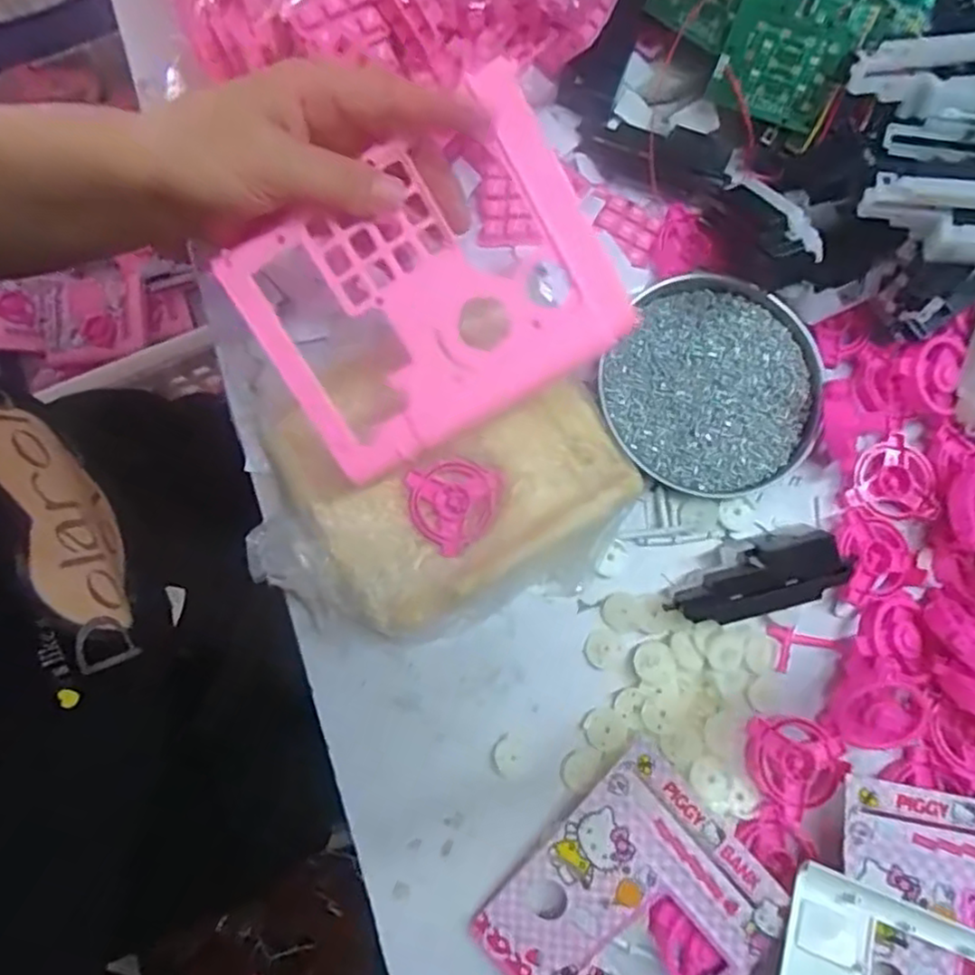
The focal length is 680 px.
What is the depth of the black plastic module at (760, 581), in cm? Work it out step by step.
Edge pixels: (668, 607), (843, 557)
True size ≈ 10.4 cm
Size in the image = √((843 − 668)² + (607 − 557)²) = 182 px
Depth = focal length × true size / size in the image = 680 × 10.4 / 182 = 38.9 cm
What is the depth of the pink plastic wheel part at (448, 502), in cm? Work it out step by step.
Edge pixels: (404, 484), (504, 485)
True size ≈ 5.8 cm
Size in the image = √((504 − 404)² + (485 − 484)²) = 100 px
Depth = focal length × true size / size in the image = 680 × 5.8 / 100 = 39.4 cm
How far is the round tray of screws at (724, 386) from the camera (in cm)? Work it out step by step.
Edge pixels: (597, 383), (824, 383)
True size ≈ 13.9 cm
Size in the image = 824 − 597 = 227 px
Depth = focal length × true size / size in the image = 680 × 13.9 / 227 = 41.6 cm
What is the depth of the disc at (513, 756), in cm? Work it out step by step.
Edge pixels: (510, 732), (510, 779)
True size ≈ 2.7 cm
Size in the image = 779 − 732 = 47 px
Depth = focal length × true size / size in the image = 680 × 2.7 / 47 = 39.1 cm
